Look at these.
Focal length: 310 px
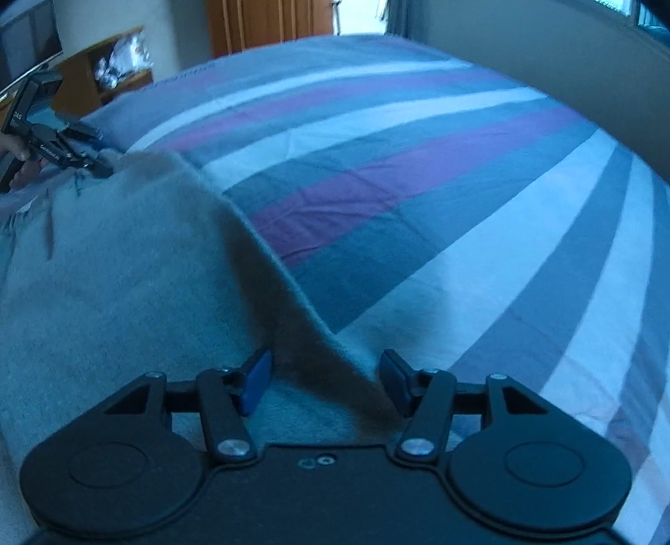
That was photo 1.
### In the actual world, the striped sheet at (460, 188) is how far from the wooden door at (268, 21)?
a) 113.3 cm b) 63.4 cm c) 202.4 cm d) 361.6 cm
c

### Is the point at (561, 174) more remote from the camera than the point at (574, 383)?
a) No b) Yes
b

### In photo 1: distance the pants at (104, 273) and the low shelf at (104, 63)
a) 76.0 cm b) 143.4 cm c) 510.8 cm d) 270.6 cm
b

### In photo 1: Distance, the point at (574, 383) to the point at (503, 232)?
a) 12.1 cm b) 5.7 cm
a

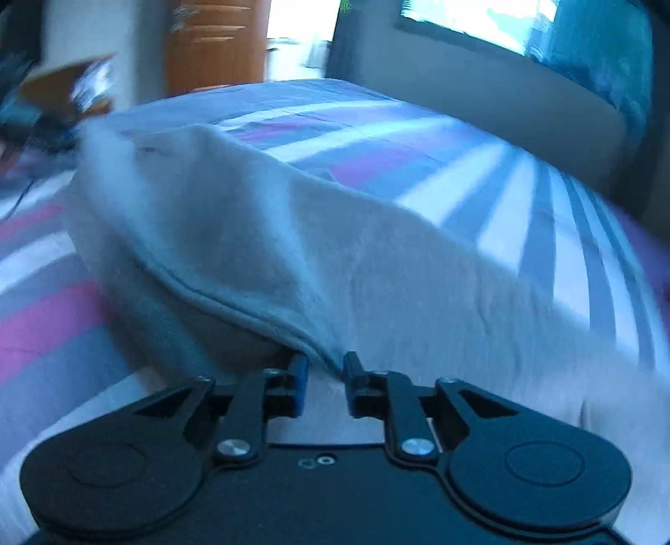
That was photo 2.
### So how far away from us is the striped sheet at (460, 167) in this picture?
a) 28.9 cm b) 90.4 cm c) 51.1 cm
c

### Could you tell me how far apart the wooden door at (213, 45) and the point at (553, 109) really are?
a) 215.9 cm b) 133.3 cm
a

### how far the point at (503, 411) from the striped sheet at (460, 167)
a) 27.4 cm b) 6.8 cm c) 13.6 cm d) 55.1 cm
d

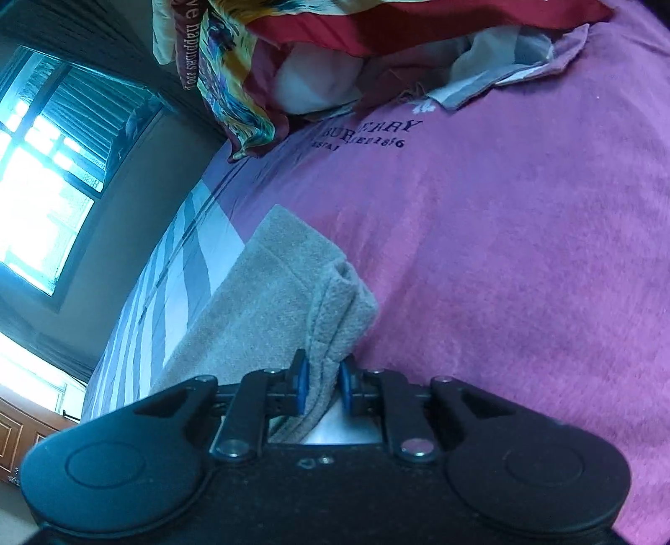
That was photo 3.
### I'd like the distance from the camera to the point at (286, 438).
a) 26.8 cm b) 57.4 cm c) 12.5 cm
c

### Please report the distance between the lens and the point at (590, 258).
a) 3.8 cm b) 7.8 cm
b

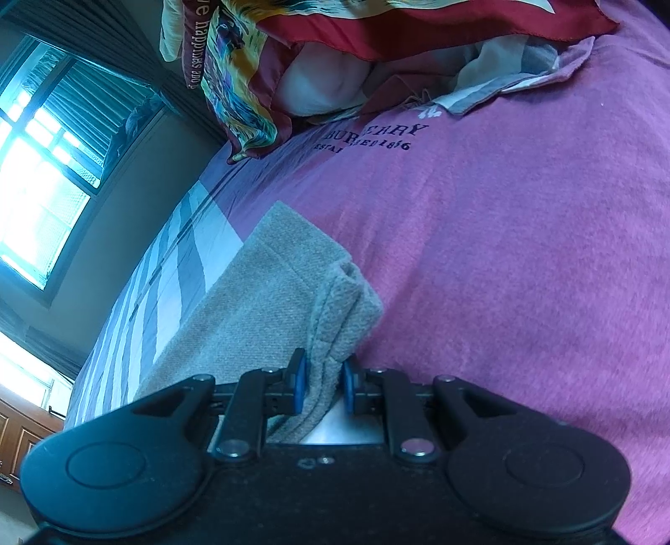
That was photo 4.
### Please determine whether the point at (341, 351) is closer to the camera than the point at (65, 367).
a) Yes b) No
a

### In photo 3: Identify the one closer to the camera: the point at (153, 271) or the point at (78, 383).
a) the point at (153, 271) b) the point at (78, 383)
a

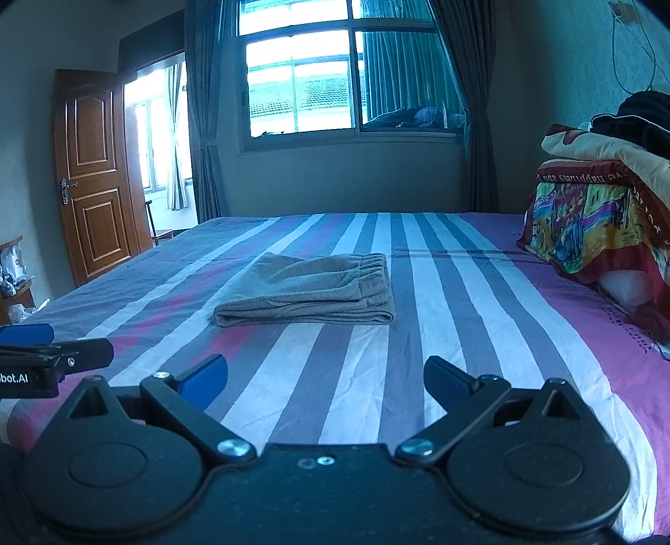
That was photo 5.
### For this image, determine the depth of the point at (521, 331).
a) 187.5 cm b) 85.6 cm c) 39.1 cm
c

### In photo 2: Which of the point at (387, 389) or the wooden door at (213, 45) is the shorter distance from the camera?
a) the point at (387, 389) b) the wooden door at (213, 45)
a

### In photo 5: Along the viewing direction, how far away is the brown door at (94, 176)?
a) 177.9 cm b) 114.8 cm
a

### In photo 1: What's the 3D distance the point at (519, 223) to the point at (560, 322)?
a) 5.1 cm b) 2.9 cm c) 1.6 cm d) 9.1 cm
d

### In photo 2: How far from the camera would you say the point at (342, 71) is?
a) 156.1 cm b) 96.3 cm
a

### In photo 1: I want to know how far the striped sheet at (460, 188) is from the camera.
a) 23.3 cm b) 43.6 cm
a

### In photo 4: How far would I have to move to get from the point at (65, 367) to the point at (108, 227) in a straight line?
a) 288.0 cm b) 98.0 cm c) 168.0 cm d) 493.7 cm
b

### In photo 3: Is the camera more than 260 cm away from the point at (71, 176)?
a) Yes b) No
b

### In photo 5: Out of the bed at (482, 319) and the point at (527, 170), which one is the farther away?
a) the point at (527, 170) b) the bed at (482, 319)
a

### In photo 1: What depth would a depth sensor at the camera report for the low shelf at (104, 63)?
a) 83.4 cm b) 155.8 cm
a

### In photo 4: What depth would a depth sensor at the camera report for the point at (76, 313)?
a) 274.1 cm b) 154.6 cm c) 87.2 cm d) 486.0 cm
b

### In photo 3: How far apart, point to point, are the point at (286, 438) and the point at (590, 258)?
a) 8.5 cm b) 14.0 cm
b

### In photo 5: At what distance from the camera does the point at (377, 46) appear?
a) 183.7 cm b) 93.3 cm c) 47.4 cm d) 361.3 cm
a

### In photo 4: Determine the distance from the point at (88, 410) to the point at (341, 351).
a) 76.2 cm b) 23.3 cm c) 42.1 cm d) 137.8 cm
a

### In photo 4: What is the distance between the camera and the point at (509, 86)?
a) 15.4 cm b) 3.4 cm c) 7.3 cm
a

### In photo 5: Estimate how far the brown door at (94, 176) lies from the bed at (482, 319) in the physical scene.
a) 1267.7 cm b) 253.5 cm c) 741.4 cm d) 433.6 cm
b

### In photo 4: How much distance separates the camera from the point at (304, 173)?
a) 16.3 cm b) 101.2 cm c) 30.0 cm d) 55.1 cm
c

